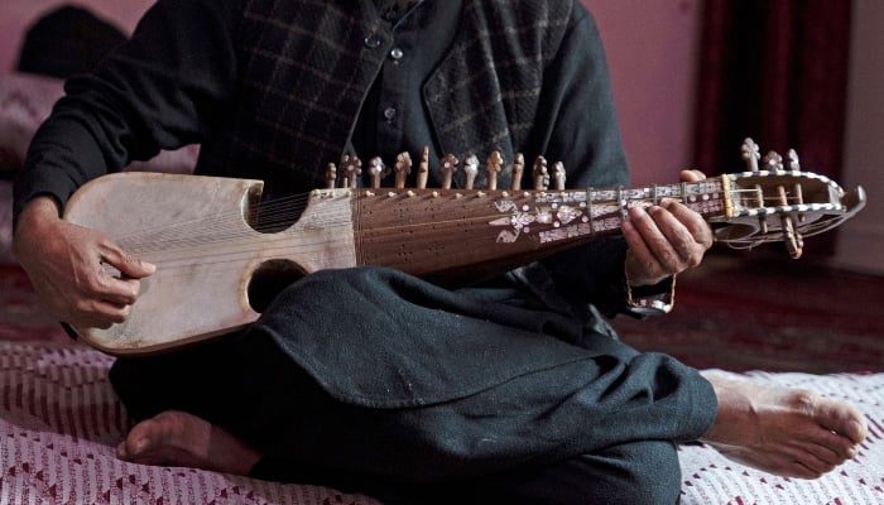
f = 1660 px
[request] Give me the depth of the rubab instrument @ (399, 227).
A: 5.8 meters
B: 3.3 meters
C: 1.9 meters
[reply] C
[request] Depth estimate for the instrument headstock @ (782, 202), please.
A: 2.9 meters
B: 4.6 meters
C: 1.8 meters
D: 7.2 meters
[reply] C
[request] Report the depth value at the spot at (302, 376).
A: 1.8 meters
B: 1.1 meters
[reply] A
[request] Where along the depth axis is the spot at (335, 407), counting from the camera?
A: 1.8 meters
B: 1.1 meters
[reply] A
